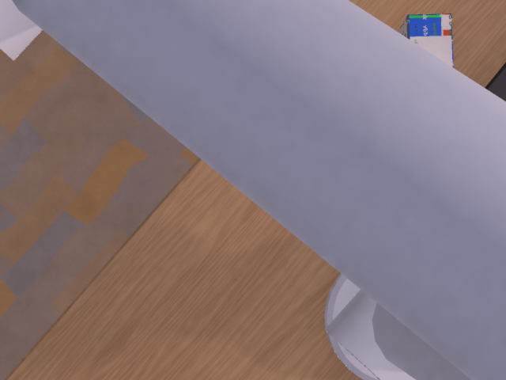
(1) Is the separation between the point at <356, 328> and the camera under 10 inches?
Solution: Nope
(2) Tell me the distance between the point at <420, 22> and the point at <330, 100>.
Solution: 20.4 inches
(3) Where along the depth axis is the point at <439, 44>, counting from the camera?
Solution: 30.2 inches
